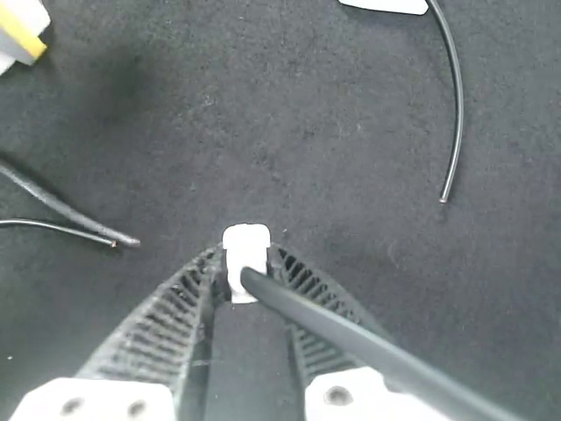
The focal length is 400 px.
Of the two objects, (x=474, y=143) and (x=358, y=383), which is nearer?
(x=358, y=383)

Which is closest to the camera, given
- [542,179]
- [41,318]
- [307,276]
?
[307,276]

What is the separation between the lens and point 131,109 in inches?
7.77

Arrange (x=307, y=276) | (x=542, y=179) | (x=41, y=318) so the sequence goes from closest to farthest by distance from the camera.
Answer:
(x=307, y=276) < (x=41, y=318) < (x=542, y=179)

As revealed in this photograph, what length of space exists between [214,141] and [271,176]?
3.3 cm

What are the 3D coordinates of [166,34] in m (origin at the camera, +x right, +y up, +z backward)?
(-0.056, 0.088, -0.206)

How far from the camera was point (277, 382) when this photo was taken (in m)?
0.174

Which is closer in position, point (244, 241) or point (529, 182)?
point (244, 241)

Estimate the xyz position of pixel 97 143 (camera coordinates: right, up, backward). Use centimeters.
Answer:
(-8.6, 3.0, -19.3)

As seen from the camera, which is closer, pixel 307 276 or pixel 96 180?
pixel 307 276

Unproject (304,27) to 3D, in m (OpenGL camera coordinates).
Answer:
(0.015, 0.093, -0.209)

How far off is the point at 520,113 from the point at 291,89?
0.117m

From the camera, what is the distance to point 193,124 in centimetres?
19.6

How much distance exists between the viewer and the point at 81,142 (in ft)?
0.633

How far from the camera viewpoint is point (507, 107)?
0.204 metres

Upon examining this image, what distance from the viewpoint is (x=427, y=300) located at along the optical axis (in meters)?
0.183

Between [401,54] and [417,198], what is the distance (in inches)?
3.01

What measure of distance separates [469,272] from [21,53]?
236 mm

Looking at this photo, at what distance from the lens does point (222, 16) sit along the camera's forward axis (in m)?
0.209

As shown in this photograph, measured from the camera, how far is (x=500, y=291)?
185 millimetres

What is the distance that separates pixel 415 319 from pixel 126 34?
19.9cm

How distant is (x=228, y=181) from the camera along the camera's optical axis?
0.627ft

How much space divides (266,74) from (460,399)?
0.561 ft
